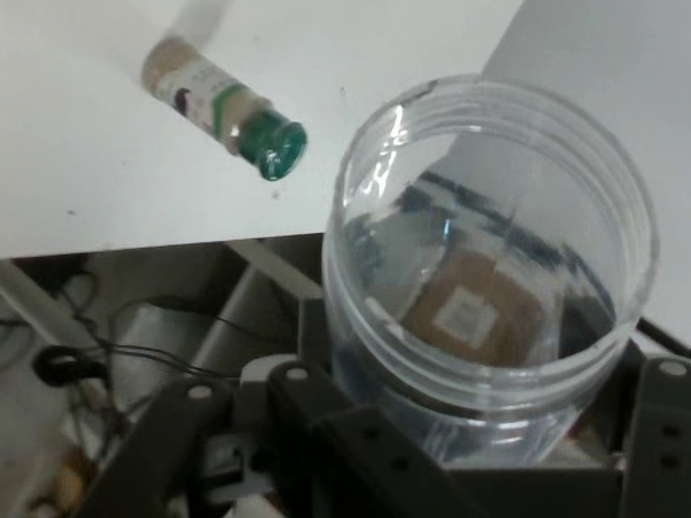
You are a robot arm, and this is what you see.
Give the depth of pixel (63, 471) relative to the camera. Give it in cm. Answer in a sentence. Looking through the camera, pixel (63, 471) is about 158.3 cm away.
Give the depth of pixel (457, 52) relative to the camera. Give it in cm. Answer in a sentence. Looking through the camera, pixel (457, 52) is about 79.2 cm away.
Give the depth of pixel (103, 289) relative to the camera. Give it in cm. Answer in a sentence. Looking through the camera, pixel (103, 289) is about 147.5 cm away.
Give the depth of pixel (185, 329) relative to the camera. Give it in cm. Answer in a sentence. Looking through the camera, pixel (185, 329) is about 166.3 cm away.
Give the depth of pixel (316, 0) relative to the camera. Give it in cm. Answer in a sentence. Looking through the camera, pixel (316, 0) is about 56.5 cm away.
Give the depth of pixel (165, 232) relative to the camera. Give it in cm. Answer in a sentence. Looking through the camera, pixel (165, 232) is about 58.8 cm away.
